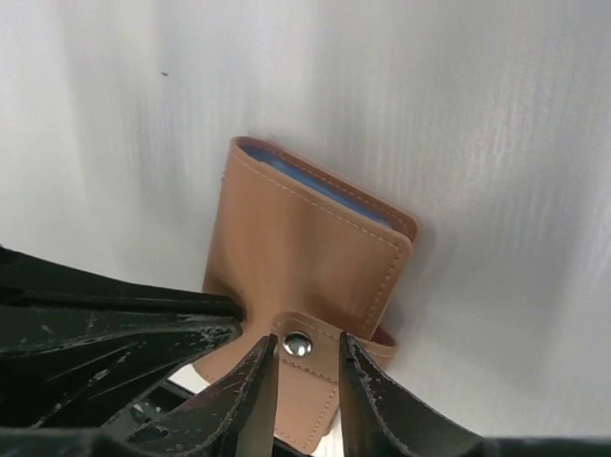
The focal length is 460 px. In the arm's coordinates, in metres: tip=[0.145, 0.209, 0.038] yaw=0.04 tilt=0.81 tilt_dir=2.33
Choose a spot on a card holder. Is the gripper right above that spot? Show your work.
Card holder: at (311, 256)
Where the gripper would land: (320, 337)
Error right in the picture ≈ -0.005 m
Error up in the picture ≈ 0.027 m
Picture right, in the arm's axes = (cos(yaw), sin(yaw)) = (cos(0.04), sin(0.04)) = (0.999, 0.040)
Picture up, in the arm's axes = (-sin(yaw), cos(yaw)) = (-0.040, 0.999)
Move = error right * picture right + error up * picture up = -0.005 * (0.999, 0.040) + 0.027 * (-0.040, 0.999) = (-0.006, 0.027) m
New position = tip + move = (0.145, 0.209) + (-0.006, 0.027) = (0.139, 0.236) m
Length of the move = sqrt((-0.006)^2 + 0.027^2) = 0.028 m
Lined up (within 0.02 m)? 0.028 >= 0.02, so no
